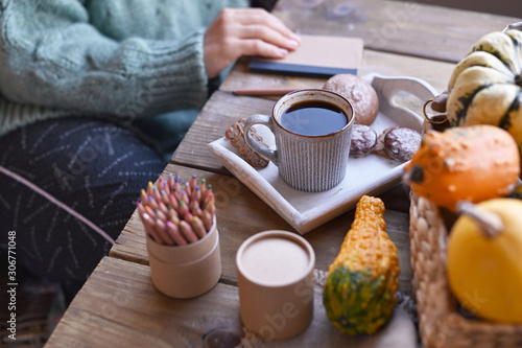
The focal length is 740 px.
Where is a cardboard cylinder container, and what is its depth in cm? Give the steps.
Position in the image: (276, 284)
Endpoints: (275, 231), (277, 339)
Size in pixels = √((277 - 275)² + (339 - 231)²) = 108 px
Actual size ≈ 10.9 cm
Distance = focal length × actual size / size in pixels = 740 × 10.9 / 108 = 74.7 cm
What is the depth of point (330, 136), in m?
0.839
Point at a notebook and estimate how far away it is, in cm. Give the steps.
Position in the image: (315, 58)
Endpoints: (248, 68), (361, 50)
Size in pixels = √((361 - 248)² + (68 - 50)²) = 114 px
Actual size ≈ 18.1 cm
Distance = focal length × actual size / size in pixels = 740 × 18.1 / 114 = 117.5 cm
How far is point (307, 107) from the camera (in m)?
0.911
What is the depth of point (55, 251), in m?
1.136
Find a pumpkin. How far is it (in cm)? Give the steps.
Position in the image: (363, 274)
Endpoints: (353, 334), (375, 198)
Size in pixels = √((375 - 353)² + (334 - 198)²) = 138 px
Actual size ≈ 13.9 cm
Distance = focal length × actual size / size in pixels = 740 × 13.9 / 138 = 74.5 cm
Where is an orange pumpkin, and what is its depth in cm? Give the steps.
Position in the image: (465, 165)
Endpoints: (404, 176), (519, 156)
Size in pixels = √((519 - 404)² + (176 - 156)²) = 117 px
Actual size ≈ 10.9 cm
Distance = focal length × actual size / size in pixels = 740 × 10.9 / 117 = 68.9 cm
